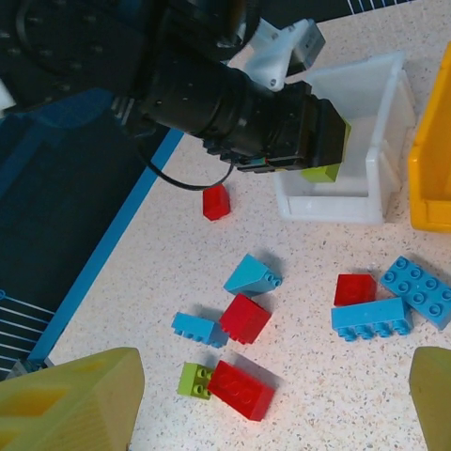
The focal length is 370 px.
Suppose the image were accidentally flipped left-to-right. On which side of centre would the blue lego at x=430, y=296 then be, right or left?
Left
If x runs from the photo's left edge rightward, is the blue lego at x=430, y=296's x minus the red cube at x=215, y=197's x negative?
No
